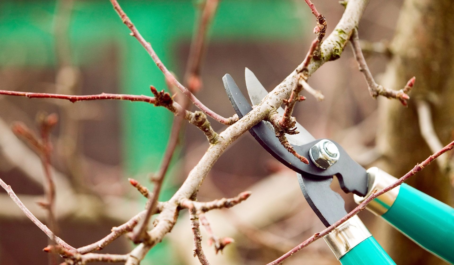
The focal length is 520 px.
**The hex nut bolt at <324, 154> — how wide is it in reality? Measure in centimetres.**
1.7 cm.

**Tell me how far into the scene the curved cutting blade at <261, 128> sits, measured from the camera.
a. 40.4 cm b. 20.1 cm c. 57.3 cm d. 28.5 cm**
d

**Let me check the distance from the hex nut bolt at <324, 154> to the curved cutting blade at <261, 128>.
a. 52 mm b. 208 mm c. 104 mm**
a

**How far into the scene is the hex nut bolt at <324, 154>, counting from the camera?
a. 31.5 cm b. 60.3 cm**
a

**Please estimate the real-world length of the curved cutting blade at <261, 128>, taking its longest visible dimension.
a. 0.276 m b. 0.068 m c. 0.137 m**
b

